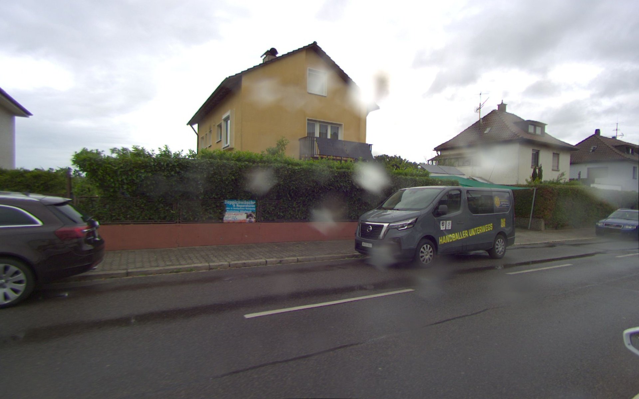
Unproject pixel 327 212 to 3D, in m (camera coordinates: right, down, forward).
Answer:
(0.20, 0.34, 11.28)

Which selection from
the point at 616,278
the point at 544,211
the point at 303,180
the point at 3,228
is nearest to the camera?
the point at 3,228

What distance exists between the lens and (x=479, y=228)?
8799 millimetres

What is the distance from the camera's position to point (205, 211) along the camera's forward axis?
9.20m

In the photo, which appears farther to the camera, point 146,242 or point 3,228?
point 146,242

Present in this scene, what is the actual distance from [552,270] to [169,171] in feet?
31.1

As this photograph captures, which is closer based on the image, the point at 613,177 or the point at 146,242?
the point at 146,242

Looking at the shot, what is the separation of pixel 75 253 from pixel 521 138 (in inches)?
1199

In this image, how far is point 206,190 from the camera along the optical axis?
360 inches

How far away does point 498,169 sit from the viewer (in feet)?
94.2

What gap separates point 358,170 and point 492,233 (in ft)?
15.0

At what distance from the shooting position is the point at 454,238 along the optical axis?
27.2ft

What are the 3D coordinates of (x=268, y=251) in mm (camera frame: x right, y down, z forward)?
(-1402, 1232, 8514)

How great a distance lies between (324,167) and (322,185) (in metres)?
0.58

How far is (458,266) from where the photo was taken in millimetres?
7771

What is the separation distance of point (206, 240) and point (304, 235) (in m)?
3.04

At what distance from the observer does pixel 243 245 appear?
924 centimetres

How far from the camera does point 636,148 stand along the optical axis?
44053mm

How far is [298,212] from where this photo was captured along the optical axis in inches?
422

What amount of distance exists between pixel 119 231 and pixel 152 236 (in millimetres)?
734

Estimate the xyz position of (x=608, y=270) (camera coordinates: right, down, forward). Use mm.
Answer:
(6706, 1535, 7671)

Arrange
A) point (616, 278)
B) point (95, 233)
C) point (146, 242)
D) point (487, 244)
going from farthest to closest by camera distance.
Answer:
point (487, 244), point (146, 242), point (616, 278), point (95, 233)

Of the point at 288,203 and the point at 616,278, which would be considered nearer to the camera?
the point at 616,278
